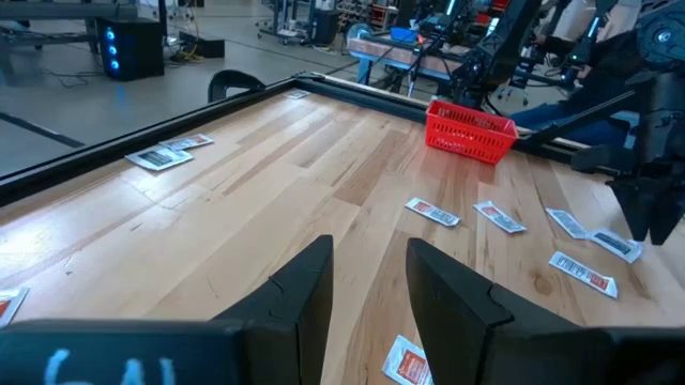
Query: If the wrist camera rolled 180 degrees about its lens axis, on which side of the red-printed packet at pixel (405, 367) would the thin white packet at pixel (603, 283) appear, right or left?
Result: left
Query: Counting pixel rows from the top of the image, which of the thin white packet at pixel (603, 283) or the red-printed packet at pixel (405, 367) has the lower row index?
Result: the thin white packet
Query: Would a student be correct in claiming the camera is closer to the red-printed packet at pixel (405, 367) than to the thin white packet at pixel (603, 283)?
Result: yes
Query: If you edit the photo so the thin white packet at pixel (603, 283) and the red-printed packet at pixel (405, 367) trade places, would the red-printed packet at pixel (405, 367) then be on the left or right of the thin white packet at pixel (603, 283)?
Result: right
